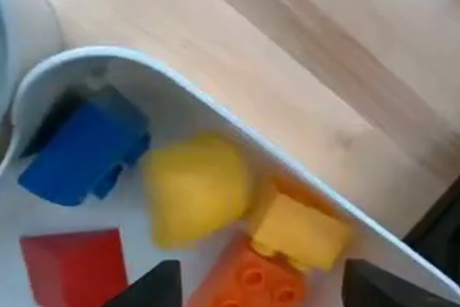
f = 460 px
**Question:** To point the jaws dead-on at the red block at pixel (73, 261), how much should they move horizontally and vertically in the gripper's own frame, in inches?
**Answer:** Left 2.8 inches and down 1.1 inches.

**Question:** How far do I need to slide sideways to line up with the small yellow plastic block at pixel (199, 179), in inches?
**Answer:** Left 0.8 inches.

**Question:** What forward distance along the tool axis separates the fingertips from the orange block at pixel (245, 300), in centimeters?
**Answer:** 6.5 centimeters.

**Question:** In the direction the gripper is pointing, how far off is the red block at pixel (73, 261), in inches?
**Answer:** 2.5 inches.

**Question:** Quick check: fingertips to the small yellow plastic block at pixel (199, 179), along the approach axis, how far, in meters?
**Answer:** 0.048 meters.

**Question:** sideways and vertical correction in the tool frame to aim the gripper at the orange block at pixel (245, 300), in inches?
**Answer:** Left 0.2 inches and down 1.9 inches.

